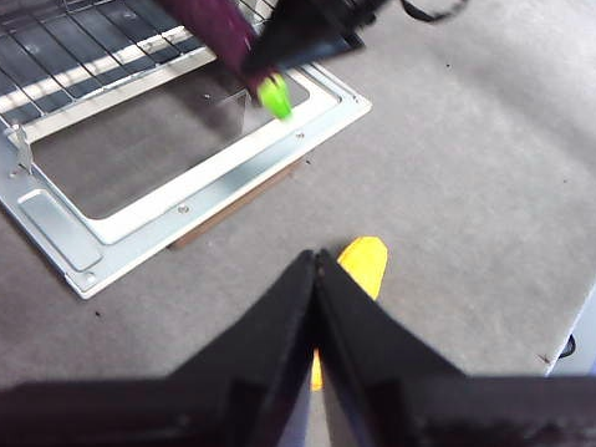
Can you confirm the jaws are lined up with the eggplant near column 197, row 3 to within 5 cm? -> No
In gripper-forward terms, how far away is the eggplant near column 197, row 3 from the tips, in cm? -> About 34.1 cm
